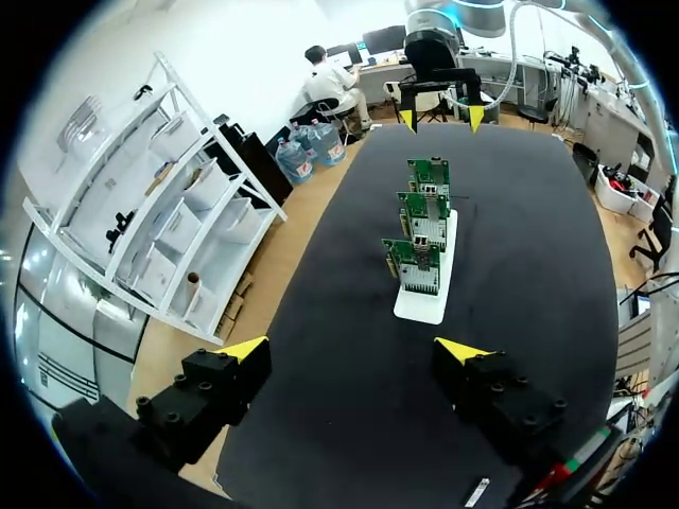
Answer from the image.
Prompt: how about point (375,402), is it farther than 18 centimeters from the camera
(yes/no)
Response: yes

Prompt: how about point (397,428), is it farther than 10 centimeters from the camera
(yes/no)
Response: yes

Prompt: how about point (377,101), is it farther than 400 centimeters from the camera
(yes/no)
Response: no

